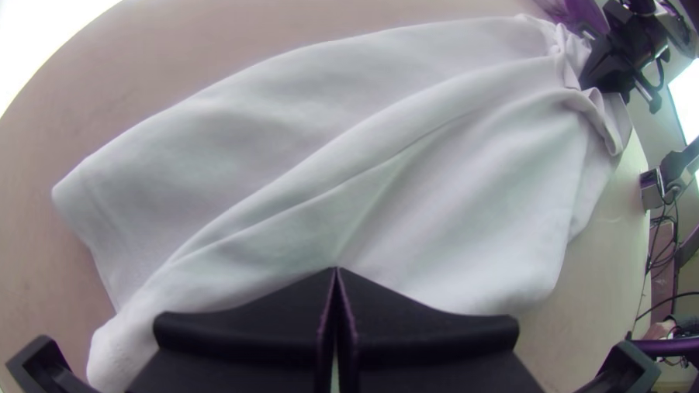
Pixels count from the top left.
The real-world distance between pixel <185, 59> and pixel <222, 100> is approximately 5 centimetres.
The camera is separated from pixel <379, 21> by 17 centimetres.
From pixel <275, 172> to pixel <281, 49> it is 8 centimetres.
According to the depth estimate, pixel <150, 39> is 12 centimetres from the camera.
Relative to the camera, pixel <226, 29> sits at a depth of 13 centimetres.
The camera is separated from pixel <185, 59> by 12 centimetres.
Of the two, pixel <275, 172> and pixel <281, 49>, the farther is pixel <281, 49>.
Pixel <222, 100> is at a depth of 12 centimetres.
